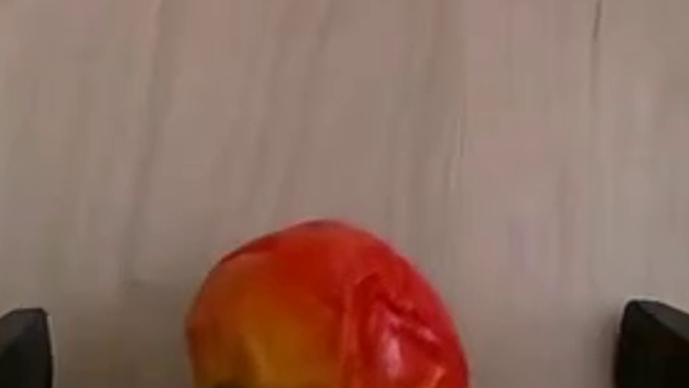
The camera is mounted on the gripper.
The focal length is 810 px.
Point (x=299, y=123) or point (x=274, y=314): which one is nearer the camera? Answer in a sentence. -> Of point (x=299, y=123) and point (x=274, y=314), the lower depth value goes to point (x=274, y=314).
In this image, which is closer: point (x=481, y=103) or point (x=272, y=329)? Answer in a sentence. -> Between point (x=481, y=103) and point (x=272, y=329), the one closer to the camera is point (x=272, y=329).
closer to camera: the small red tomato located at (x=322, y=344) or point (x=451, y=289)? Answer in a sentence. -> In the comparison between the small red tomato located at (x=322, y=344) and point (x=451, y=289), the closer to the camera is the small red tomato located at (x=322, y=344).
What is the depth value of point (x=38, y=78) in inches? Answer in a sentence. -> Point (x=38, y=78) has a depth from the camera of 5.3 inches.
